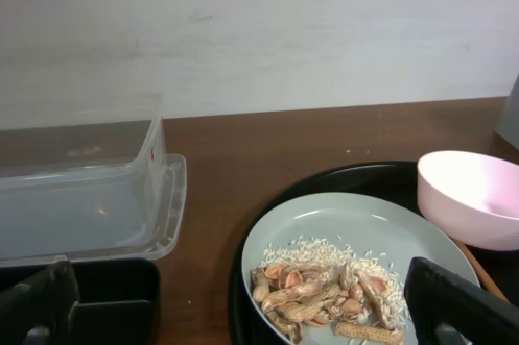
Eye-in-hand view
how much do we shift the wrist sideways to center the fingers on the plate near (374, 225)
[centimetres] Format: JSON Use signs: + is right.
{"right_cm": 13.1}
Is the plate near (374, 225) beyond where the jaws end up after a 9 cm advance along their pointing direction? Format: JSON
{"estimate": true}
